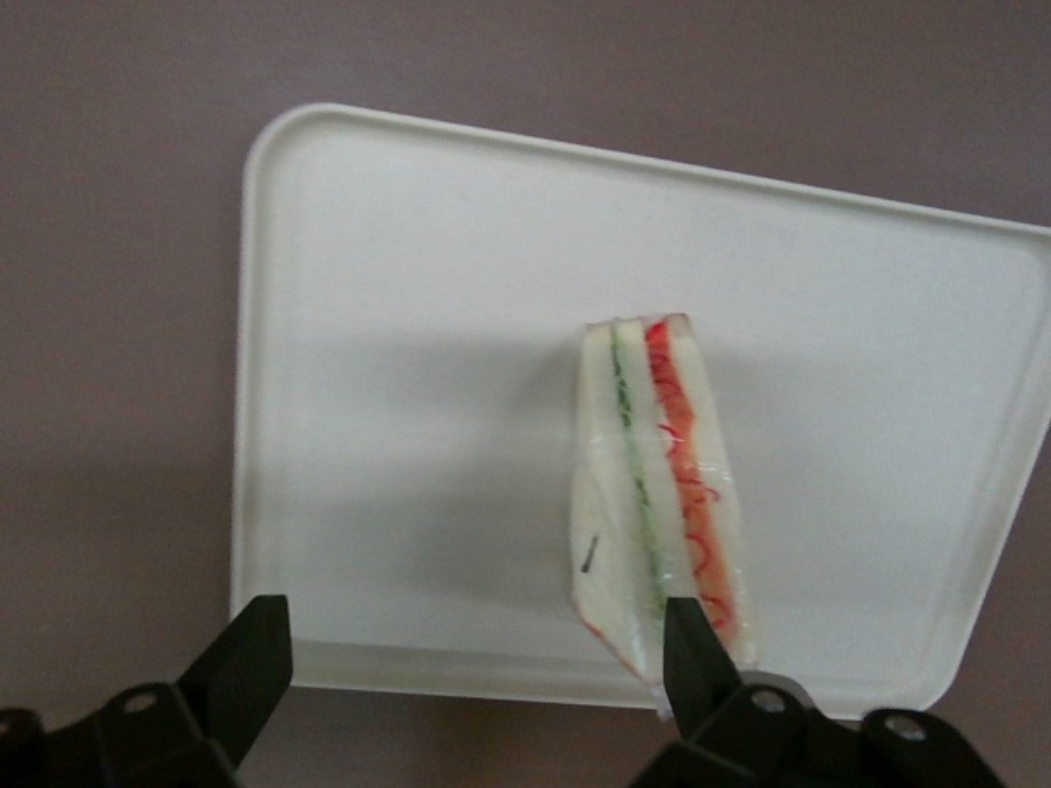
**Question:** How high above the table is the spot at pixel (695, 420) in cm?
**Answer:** Its height is 5.8 cm.

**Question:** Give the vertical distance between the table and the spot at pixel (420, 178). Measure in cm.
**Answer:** Its height is 0.0 cm.

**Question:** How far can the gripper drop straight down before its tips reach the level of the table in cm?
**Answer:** The drop is 14.0 cm.

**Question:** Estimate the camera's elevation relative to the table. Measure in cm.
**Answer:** It's 28.4 cm up.

